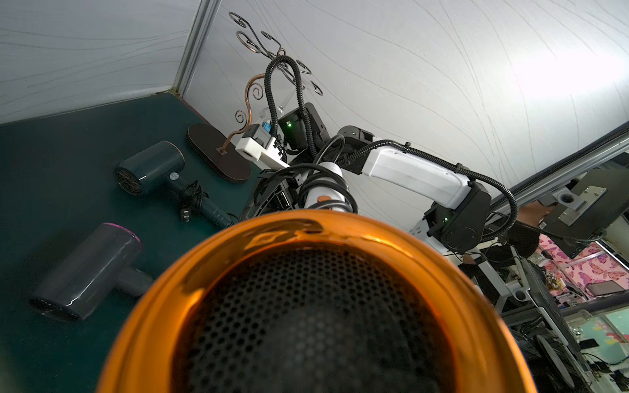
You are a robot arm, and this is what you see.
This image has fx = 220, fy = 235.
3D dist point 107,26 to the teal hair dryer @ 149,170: 28.3 cm.
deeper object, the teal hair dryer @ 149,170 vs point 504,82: Point 504,82.
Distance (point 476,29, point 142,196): 83.7 cm.
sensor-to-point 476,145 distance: 64.0 cm.
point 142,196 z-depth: 46.2 cm.
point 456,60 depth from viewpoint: 56.0 cm.
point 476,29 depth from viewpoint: 52.5 cm.
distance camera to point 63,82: 43.4 cm.
